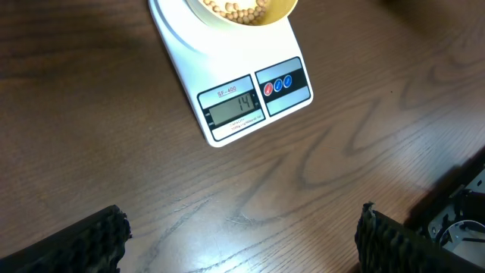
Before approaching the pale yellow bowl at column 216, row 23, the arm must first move 25 millimeters to the left and 67 millimeters up.
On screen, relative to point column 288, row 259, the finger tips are higher.
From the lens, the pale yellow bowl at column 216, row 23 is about 219 millimeters away.
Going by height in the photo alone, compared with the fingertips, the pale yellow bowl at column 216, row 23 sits higher.
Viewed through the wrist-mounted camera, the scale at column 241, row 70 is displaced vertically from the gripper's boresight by 17 millimeters up.
